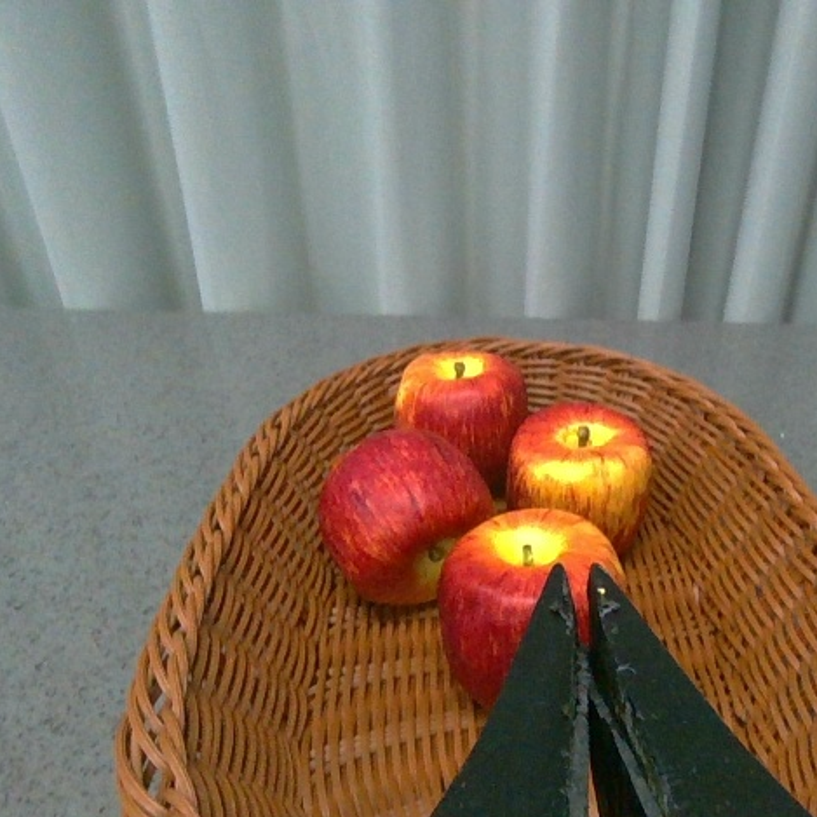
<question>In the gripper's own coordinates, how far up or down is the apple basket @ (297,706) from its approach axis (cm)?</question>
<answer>Nudge it 14.5cm down.</answer>
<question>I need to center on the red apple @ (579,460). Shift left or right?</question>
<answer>The answer is right.</answer>
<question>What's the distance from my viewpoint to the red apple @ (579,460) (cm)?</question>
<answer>About 28.9cm from the camera.</answer>
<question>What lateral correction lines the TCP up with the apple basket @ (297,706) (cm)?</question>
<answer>From here, 8.3cm to the left.</answer>
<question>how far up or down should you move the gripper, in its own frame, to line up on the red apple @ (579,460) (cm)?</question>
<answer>You'd move 8.7cm down.</answer>
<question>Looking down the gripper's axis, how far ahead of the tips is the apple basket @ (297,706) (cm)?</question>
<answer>Roughly 9.1cm.</answer>
